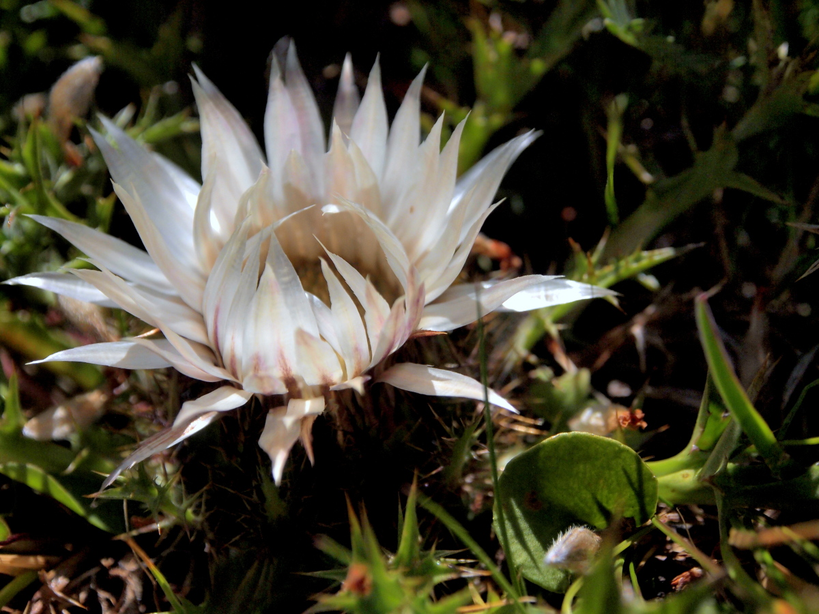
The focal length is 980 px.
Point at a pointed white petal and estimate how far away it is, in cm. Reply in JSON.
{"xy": [505, 296], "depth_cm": 11.4}
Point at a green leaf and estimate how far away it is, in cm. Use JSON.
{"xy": [736, 389], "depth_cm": 10.3}
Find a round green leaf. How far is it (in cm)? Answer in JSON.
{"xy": [568, 496], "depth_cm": 11.8}
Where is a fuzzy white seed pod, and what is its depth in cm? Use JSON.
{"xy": [573, 549], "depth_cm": 11.0}
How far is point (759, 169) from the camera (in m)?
0.146
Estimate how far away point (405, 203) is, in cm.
12.9
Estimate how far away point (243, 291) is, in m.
0.112
